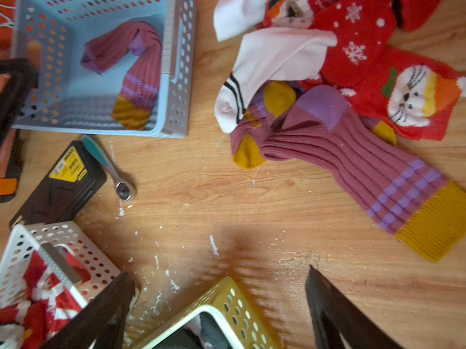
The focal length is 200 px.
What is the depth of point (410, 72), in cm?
20.7
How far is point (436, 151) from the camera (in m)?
0.21
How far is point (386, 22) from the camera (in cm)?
19.3
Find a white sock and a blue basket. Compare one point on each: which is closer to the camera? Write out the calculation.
White sock: pixel (281, 53), depth ≈ 18.4 cm
Blue basket: pixel (71, 102), depth ≈ 38.3 cm
Comparison: 18.4 < 38.3
Answer: white sock
